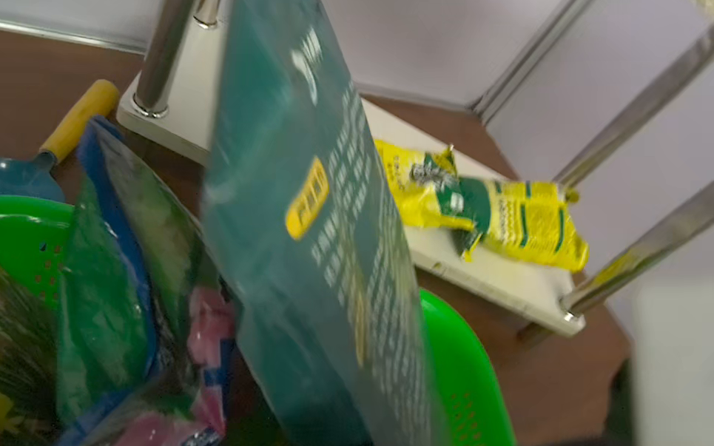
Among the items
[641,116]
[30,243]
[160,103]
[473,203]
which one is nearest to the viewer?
[30,243]

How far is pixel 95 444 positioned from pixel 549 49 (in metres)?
0.851

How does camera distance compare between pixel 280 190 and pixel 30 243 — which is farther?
pixel 30 243

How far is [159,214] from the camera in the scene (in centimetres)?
17.6

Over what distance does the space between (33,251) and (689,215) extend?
1.743ft

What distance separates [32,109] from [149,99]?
0.358 feet

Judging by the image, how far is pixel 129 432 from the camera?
14.4 cm

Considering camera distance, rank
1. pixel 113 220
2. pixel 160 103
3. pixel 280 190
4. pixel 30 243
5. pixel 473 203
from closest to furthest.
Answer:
pixel 280 190, pixel 113 220, pixel 30 243, pixel 160 103, pixel 473 203

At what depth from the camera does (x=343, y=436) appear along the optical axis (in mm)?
144

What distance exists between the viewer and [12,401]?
0.163 metres

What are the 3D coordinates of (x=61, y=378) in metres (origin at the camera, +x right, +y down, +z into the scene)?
(-0.101, 0.049, 0.170)

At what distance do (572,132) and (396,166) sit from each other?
1.463 ft

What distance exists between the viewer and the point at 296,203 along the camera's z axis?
118 mm

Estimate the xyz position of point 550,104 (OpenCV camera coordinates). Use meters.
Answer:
(0.322, -0.186, 0.833)

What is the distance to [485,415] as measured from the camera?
36.6 centimetres

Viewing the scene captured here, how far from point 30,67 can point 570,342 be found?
63.2cm

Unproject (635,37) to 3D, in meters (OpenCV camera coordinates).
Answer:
(0.410, -0.257, 0.733)

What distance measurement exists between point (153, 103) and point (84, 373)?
263 mm

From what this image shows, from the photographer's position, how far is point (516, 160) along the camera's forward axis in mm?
885

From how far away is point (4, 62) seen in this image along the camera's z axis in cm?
41.4

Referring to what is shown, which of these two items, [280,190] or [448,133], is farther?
[448,133]

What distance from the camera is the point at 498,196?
506 millimetres

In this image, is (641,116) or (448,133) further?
(448,133)
